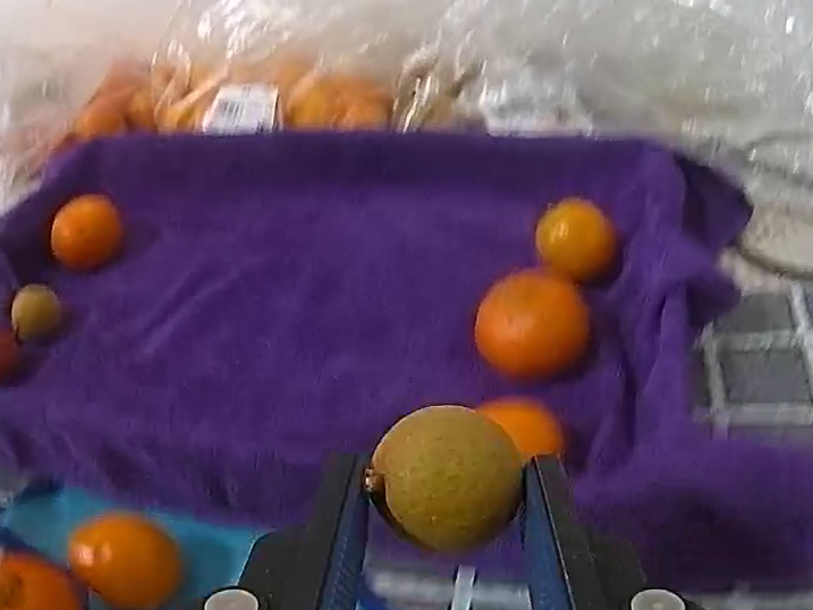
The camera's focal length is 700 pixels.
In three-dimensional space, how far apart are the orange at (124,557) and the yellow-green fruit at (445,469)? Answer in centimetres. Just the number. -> 13.5
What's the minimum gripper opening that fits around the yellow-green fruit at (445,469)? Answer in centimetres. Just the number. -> 2.4
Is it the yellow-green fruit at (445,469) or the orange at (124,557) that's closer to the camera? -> yellow-green fruit
